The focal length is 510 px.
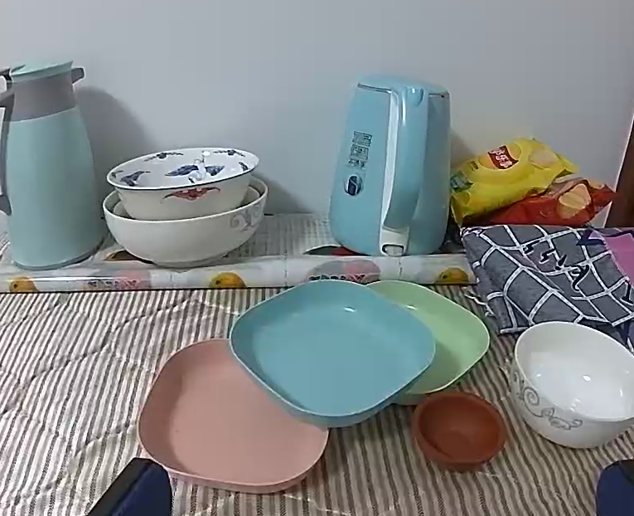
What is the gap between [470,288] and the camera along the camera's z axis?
0.563 m

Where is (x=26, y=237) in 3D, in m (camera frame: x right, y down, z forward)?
(-0.353, -0.034, 0.546)

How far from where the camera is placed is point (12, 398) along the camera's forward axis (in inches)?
15.43

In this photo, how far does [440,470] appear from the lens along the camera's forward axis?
0.348 metres

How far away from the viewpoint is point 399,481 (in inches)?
13.37

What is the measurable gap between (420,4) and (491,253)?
34.8cm

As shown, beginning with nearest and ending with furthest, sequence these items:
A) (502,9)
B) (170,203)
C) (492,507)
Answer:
(492,507) < (170,203) < (502,9)

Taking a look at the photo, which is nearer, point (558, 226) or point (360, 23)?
point (558, 226)

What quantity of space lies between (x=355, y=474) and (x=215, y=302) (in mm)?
248

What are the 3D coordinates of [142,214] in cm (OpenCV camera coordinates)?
(-18.9, -5.0, 52.7)

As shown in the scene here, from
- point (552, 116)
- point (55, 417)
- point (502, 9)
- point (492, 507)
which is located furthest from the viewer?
point (552, 116)

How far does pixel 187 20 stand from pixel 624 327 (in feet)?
2.087

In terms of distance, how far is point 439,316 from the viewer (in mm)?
488

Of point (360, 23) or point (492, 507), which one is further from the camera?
point (360, 23)

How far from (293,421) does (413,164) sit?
0.267m

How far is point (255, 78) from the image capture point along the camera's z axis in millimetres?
633

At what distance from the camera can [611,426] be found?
1.035ft

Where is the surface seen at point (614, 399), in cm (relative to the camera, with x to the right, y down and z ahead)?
(25.0, 11.6, 36.6)

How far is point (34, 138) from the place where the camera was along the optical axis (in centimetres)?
50.4

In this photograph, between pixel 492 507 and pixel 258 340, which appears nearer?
pixel 492 507

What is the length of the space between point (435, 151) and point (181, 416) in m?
0.384

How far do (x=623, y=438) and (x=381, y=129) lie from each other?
0.395 m

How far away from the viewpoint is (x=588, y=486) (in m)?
0.327
